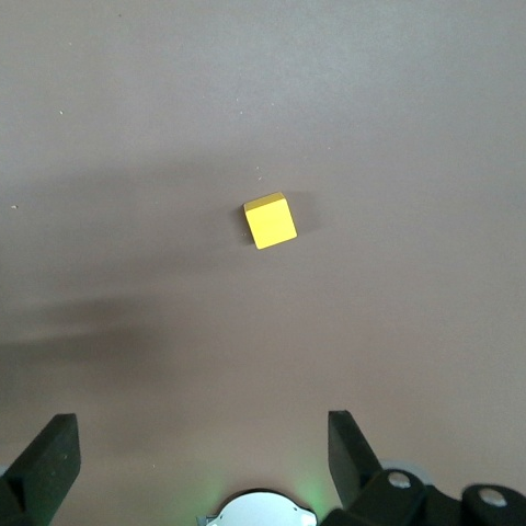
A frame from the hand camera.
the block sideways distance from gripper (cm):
right by 6.1
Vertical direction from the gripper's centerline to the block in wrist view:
up
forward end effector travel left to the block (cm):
34.8
